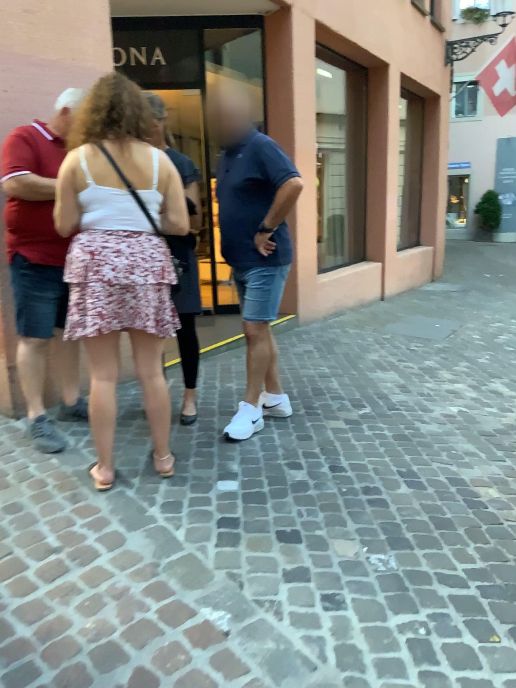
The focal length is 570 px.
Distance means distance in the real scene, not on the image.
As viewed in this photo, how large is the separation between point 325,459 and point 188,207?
4.68 ft

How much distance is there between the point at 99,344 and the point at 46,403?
115cm

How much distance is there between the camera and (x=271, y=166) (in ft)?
9.04

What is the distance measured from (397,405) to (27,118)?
264 cm

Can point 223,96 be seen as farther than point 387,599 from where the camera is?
Yes

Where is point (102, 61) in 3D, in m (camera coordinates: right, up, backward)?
(-0.91, 1.61, -3.37)

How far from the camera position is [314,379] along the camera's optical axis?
157 inches

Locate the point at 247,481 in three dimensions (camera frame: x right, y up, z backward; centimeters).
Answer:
(-4, -61, -243)

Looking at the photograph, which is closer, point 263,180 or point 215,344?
point 263,180

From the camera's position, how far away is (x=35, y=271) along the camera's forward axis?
270 centimetres

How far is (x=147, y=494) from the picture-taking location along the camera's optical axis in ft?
7.50

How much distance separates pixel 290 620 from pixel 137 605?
0.44 meters

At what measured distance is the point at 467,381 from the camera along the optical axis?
4.11m

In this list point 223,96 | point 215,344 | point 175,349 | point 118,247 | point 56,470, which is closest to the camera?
point 118,247

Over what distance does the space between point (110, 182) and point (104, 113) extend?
27cm

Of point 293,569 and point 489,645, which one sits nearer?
point 489,645

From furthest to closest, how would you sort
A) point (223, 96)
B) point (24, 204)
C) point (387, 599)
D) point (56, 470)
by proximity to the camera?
point (223, 96)
point (24, 204)
point (56, 470)
point (387, 599)

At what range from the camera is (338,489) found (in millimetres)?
2385

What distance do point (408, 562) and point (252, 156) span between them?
1.91 metres

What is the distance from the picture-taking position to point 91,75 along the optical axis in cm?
327

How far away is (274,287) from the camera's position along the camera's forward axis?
292 cm

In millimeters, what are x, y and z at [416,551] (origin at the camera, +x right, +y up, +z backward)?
(543, -730, -1954)

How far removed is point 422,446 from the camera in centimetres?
291
